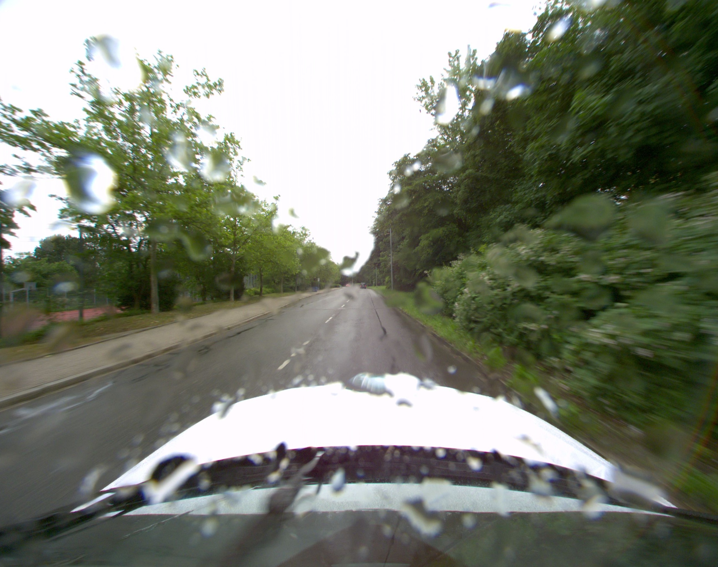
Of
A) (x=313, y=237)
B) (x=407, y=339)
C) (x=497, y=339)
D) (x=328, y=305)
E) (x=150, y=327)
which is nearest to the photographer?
(x=497, y=339)

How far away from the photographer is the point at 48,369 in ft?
16.5

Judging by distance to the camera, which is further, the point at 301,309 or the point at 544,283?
the point at 301,309

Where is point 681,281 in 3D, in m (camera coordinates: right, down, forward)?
(3.24, 0.00, 2.74)

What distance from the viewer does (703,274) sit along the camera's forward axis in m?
2.46

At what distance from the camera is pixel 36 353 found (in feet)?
19.8

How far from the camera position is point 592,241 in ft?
14.6

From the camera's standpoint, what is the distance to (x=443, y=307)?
370 inches

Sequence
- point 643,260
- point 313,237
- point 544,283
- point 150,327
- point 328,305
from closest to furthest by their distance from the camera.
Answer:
point 643,260 < point 544,283 < point 150,327 < point 328,305 < point 313,237

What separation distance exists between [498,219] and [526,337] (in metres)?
9.45

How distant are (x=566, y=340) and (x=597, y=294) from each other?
904 millimetres

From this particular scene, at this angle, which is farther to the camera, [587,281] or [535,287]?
[535,287]

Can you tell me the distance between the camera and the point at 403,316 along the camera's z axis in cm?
1257

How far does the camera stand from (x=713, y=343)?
6.80ft

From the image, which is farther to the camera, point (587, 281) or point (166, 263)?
point (166, 263)

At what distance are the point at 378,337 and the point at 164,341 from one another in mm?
5923

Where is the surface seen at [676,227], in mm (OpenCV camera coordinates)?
(3825, -663, 3294)

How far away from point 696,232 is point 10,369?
10.9 meters

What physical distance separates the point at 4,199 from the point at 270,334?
14.4 meters

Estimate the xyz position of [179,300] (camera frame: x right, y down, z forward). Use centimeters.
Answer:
(-1156, 118, 1684)

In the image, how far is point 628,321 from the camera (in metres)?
2.53

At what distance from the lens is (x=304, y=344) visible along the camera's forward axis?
6.65 meters

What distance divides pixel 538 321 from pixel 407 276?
2377 cm
